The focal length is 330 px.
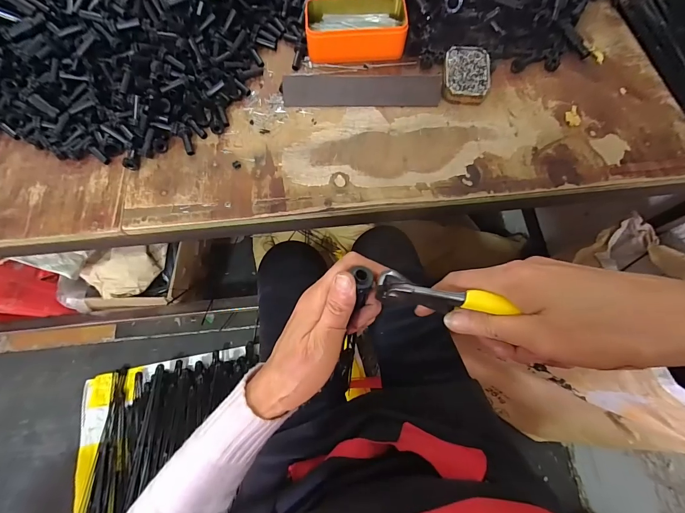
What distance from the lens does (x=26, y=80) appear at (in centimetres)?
45.2

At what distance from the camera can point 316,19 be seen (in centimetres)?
50.0

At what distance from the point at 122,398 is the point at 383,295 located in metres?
1.109

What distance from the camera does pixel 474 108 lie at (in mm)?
470

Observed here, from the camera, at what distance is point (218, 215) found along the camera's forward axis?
0.422 m

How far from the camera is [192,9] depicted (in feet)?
1.519

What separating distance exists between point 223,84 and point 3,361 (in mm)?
1225

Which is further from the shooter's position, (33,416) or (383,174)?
(33,416)

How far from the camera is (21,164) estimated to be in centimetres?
44.0

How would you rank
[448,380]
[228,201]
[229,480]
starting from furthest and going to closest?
[448,380] → [228,201] → [229,480]

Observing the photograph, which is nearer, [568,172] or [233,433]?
[233,433]

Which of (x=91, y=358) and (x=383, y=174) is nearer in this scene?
(x=383, y=174)

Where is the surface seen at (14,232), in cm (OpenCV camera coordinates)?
(-40.6, -3.0, 41.3)

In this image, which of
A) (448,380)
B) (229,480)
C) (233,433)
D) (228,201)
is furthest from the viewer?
(448,380)

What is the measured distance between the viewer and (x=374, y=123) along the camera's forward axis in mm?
463

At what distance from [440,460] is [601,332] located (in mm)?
298

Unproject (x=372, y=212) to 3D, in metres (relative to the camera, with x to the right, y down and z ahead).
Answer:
(0.040, -0.058, 0.439)

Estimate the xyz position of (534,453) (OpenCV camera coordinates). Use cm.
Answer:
(54.9, 56.5, 95.4)

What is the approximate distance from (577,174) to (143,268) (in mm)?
948

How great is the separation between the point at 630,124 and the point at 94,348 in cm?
138.9

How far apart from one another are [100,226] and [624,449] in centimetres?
111.5

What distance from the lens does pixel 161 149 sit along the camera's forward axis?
443 mm

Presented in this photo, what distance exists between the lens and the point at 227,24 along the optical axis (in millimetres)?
481
